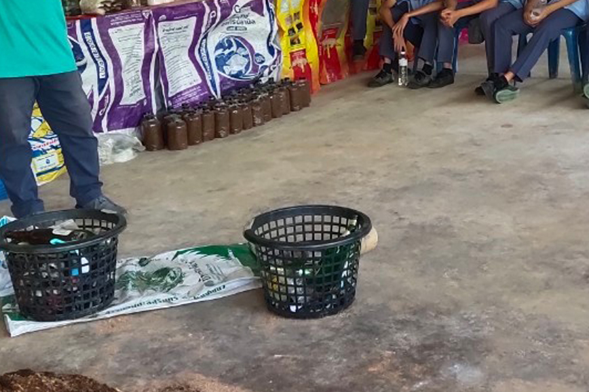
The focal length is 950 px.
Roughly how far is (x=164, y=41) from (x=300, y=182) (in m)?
1.44

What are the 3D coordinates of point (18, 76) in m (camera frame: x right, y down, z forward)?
(-1.02, -0.45, 3.67)

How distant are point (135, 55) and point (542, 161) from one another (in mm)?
2199

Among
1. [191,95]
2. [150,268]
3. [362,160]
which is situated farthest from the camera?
[191,95]

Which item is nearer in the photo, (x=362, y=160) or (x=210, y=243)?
(x=210, y=243)

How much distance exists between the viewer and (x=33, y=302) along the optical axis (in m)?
3.04

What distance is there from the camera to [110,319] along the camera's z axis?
307 cm

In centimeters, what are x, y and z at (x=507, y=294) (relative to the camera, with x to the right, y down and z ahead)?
(67, 31, 297)

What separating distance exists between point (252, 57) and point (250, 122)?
0.58m

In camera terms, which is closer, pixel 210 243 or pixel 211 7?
pixel 210 243

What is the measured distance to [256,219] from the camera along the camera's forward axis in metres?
3.02

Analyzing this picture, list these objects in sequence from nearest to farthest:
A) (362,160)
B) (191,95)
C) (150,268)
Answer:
(150,268), (362,160), (191,95)

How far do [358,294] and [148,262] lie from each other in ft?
2.52

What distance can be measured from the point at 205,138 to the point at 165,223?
1.35 metres

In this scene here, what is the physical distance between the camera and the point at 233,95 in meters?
5.58

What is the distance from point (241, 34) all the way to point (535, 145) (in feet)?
6.58

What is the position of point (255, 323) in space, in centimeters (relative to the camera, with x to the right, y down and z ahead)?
(-11, 38, 294)

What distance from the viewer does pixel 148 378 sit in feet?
8.81

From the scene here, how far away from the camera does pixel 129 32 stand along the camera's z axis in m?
5.04

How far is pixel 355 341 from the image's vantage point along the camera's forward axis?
9.05 feet

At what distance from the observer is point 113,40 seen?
498 centimetres

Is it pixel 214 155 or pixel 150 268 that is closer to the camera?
pixel 150 268

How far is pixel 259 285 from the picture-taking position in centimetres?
318
